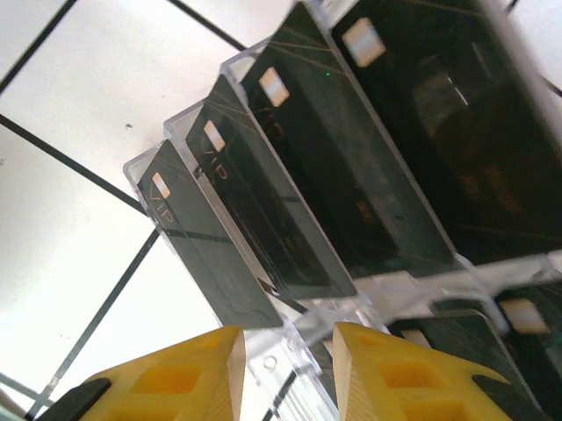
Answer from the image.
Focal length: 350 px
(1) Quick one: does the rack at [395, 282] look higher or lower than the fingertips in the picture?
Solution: In the picture, the rack at [395, 282] appears higher than the fingertips.
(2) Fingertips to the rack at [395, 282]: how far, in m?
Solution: Something like 0.04 m.
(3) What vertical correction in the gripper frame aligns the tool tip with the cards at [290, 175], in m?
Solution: Move the gripper 0.03 m up.
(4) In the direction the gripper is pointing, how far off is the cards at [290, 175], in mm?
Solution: It's 50 mm.
